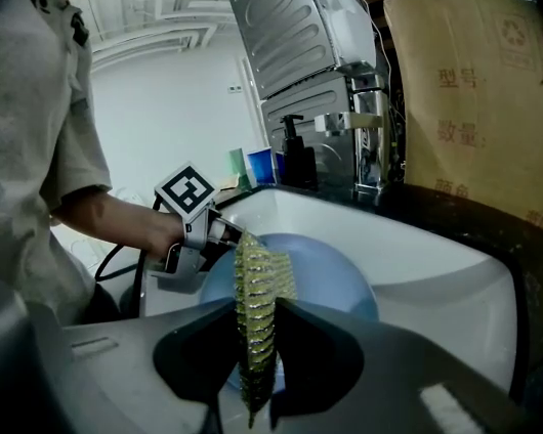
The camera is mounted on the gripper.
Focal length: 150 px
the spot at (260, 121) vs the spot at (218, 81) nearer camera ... The spot at (218, 81).
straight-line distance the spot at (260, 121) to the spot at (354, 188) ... 247 cm.
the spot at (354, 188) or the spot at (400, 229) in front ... The spot at (400, 229).
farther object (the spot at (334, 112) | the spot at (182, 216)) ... The spot at (334, 112).
